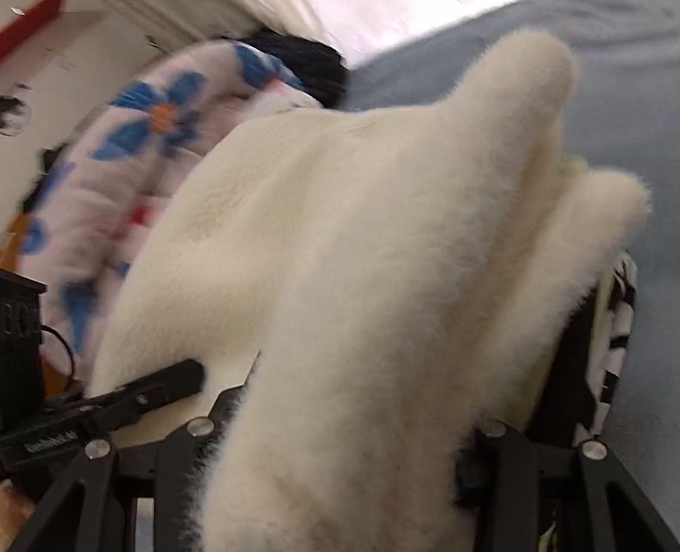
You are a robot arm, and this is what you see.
Question: The blue-flowered pink quilt at pixel (156,143) and the point at (347,388): which of them is farther from the lens?
[1] the blue-flowered pink quilt at pixel (156,143)
[2] the point at (347,388)
Answer: 1

Question: Less than 20 centimetres between the lens and the point at (493,398)?
[1] No
[2] Yes
Answer: 2

Question: Taking the point at (193,291) as the reference, how far behind it is the point at (129,10) in depth?
[1] 150.9 centimetres
[2] 69.6 centimetres
Answer: 2

Question: Give the depth of the point at (643,377) relative to the camera.
[1] 15.4 centimetres
[2] 10.2 centimetres
[3] 23.1 centimetres
Answer: 1

